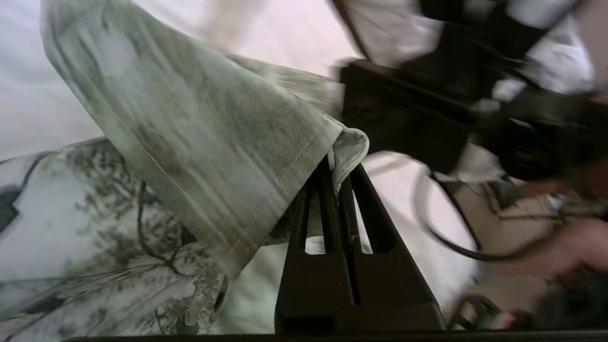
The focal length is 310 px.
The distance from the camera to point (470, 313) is 50.0 centimeters.
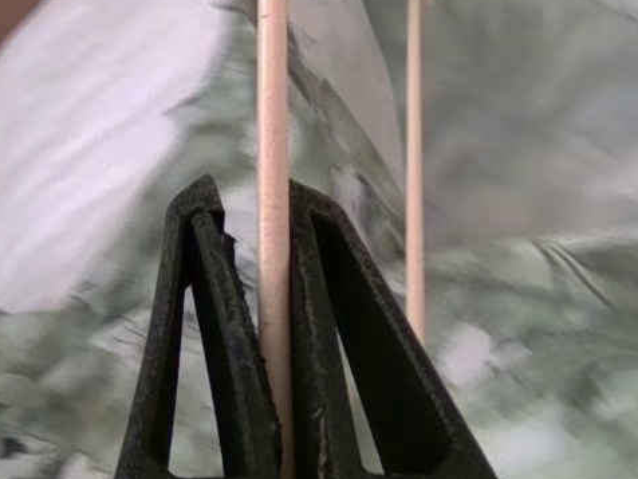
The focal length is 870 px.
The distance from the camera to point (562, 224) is 33.1 centimeters.
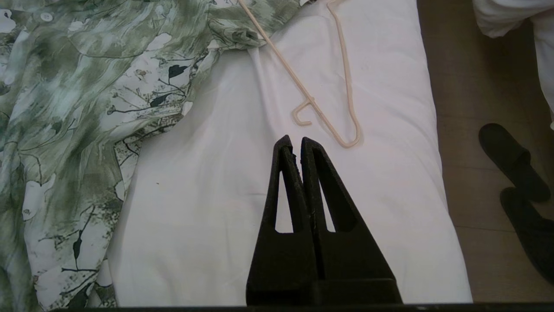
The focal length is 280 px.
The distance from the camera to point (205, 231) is 22.3 centimeters.
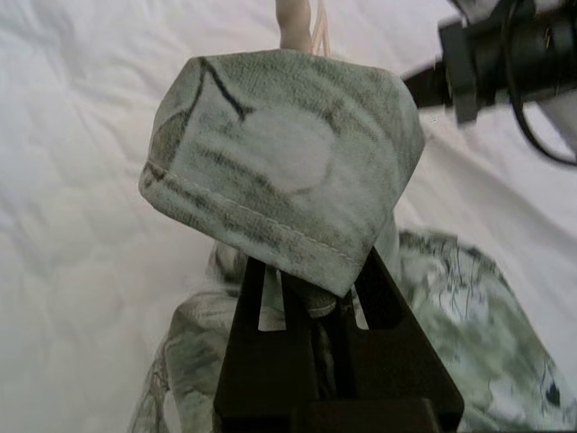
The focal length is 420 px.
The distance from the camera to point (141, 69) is 47.2 centimeters.
